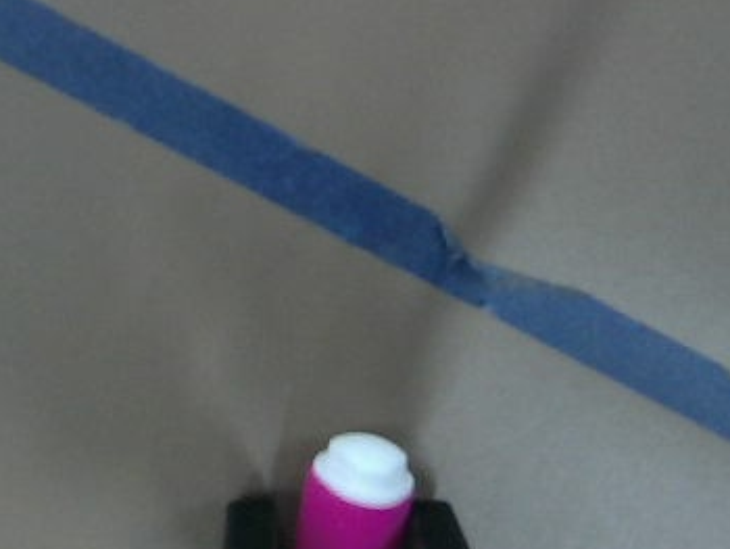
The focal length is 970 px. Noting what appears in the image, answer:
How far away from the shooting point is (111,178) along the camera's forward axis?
0.142 metres

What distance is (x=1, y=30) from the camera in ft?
0.441

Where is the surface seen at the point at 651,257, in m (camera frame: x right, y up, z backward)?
(0.045, 0.003, -0.157)

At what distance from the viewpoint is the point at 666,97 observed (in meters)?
0.151

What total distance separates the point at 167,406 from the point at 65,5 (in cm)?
6.3

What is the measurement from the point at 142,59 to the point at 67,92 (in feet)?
0.040

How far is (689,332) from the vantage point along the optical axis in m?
0.161

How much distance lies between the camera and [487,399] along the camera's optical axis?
0.522 feet

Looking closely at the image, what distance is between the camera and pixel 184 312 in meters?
0.149

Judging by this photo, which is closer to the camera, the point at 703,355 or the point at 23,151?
the point at 23,151

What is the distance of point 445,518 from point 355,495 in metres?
0.015

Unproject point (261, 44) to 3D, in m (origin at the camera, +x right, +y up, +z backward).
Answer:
(-0.015, 0.034, -0.140)

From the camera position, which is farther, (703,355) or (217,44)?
(703,355)

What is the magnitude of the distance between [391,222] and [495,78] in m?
0.027

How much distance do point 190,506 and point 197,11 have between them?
0.078m

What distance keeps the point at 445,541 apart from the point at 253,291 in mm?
46

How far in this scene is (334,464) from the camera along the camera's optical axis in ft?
0.487

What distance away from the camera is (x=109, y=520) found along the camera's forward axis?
0.156m

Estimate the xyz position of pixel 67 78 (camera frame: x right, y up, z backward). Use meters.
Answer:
(-0.043, 0.029, -0.137)

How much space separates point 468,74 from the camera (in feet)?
0.478
